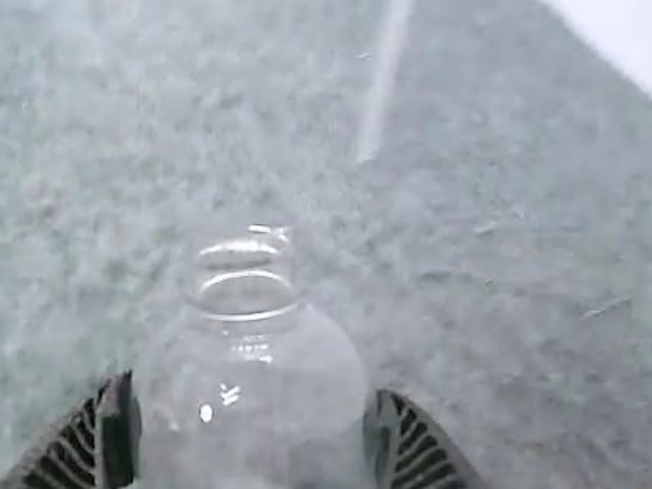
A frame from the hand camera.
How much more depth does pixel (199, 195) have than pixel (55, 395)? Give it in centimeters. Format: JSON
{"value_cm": 6.0}
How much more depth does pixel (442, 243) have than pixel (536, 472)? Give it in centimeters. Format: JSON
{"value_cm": 5.0}
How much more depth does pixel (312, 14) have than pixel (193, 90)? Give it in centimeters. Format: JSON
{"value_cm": 5.1}
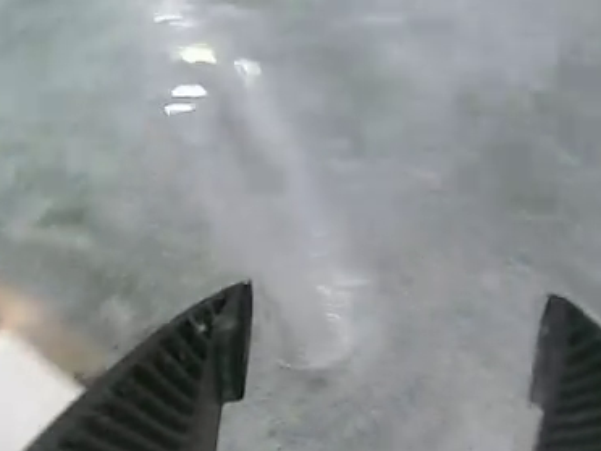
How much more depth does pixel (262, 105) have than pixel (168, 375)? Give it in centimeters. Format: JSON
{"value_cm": 10.0}
